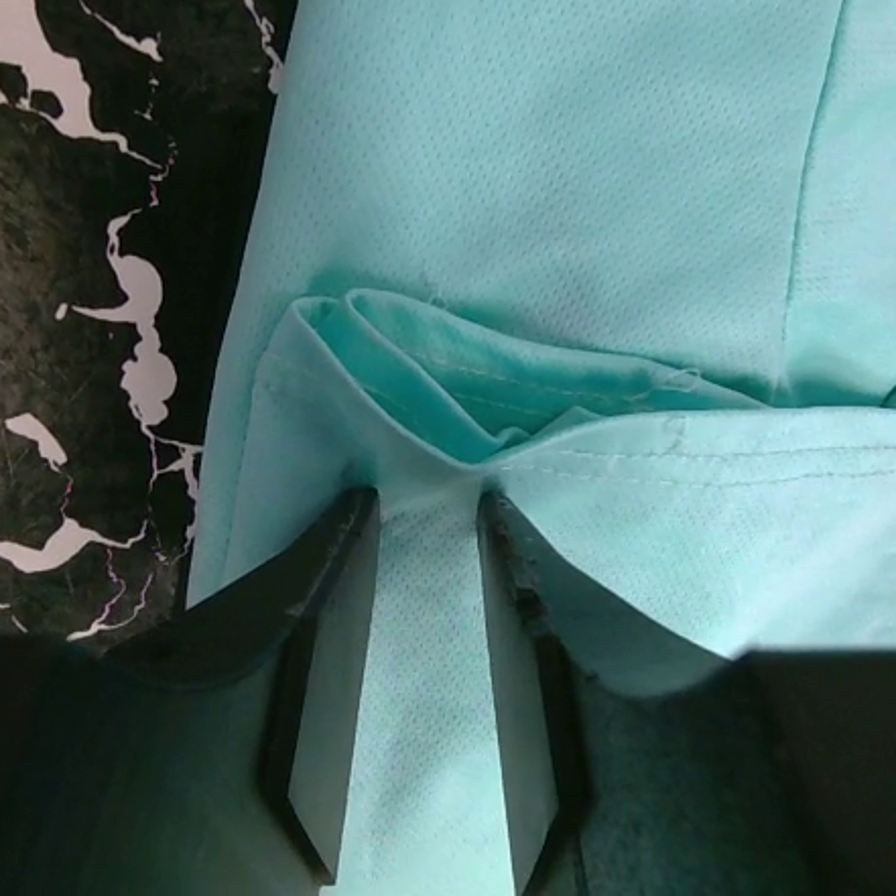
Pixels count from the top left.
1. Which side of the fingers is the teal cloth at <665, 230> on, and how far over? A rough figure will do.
right by 0.04 meters
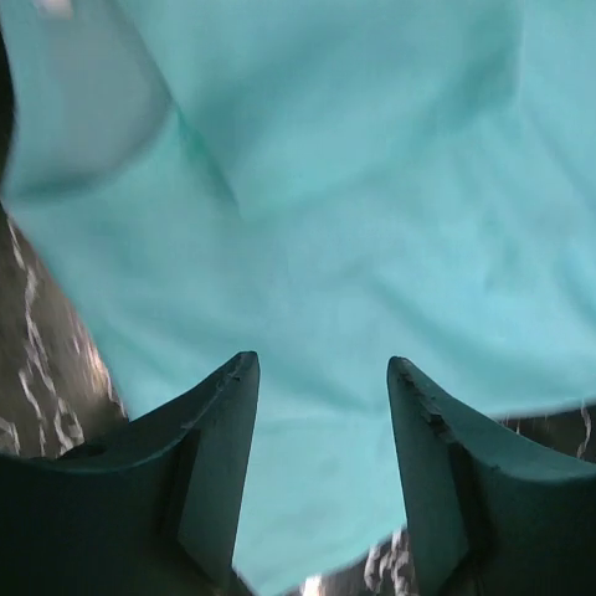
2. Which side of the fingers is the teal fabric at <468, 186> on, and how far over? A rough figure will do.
right by 0.07 meters
